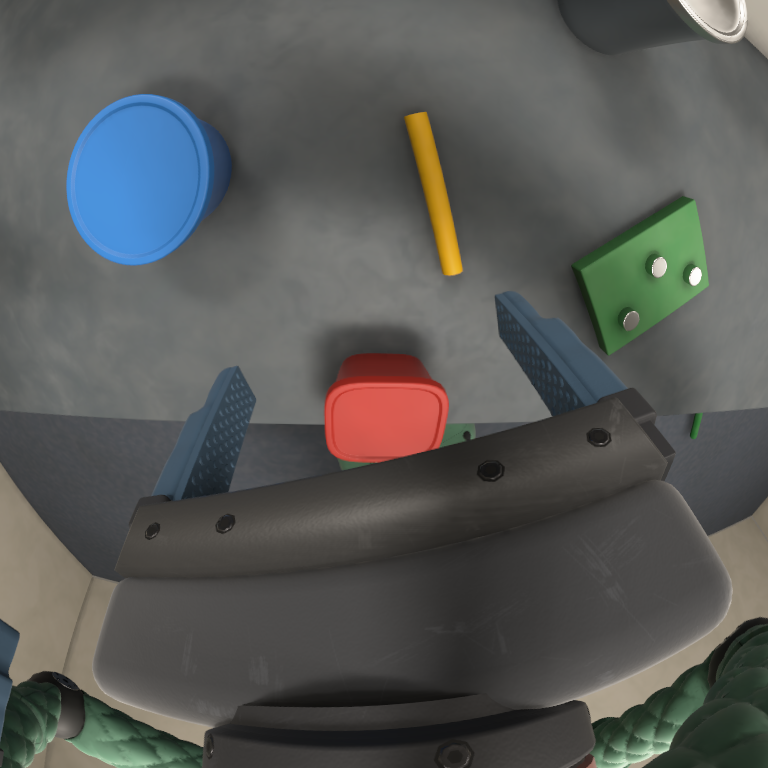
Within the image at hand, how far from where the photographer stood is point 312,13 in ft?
0.509

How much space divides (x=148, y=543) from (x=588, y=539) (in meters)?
0.082

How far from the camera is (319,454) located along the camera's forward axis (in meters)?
1.548

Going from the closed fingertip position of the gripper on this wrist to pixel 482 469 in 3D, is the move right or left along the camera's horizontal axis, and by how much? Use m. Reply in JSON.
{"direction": "right", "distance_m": 0.024}

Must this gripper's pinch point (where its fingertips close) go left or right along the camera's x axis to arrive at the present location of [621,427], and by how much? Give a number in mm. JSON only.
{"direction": "right", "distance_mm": 50}

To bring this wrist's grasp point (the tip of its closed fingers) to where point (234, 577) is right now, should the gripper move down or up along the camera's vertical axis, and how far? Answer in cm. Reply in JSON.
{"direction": "down", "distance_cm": 4.8}

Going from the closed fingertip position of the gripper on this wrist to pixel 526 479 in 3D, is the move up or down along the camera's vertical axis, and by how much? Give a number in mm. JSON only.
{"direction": "down", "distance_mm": 30}

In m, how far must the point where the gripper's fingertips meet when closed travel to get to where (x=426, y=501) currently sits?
0.101

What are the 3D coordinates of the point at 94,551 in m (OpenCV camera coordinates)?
(-2.299, 1.330, 2.080)

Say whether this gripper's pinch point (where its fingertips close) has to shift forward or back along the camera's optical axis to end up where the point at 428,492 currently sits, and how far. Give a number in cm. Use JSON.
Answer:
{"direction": "back", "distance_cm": 9.3}

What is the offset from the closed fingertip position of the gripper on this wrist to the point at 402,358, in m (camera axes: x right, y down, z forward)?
(0.022, -0.007, 0.152)

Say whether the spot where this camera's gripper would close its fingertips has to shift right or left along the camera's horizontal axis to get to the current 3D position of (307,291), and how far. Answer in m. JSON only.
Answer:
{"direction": "left", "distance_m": 0.052}

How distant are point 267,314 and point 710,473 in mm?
3354

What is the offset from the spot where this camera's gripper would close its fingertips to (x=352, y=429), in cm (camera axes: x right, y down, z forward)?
(-1.7, 5.0, 13.2)

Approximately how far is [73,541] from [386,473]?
3.390 metres

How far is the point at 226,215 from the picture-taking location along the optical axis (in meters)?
0.235

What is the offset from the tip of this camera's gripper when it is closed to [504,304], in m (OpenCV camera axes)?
(0.052, -0.015, -0.020)

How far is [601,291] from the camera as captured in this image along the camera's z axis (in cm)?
27.0

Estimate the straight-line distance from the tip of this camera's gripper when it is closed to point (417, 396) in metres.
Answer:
0.125

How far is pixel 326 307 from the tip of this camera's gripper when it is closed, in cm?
14.6
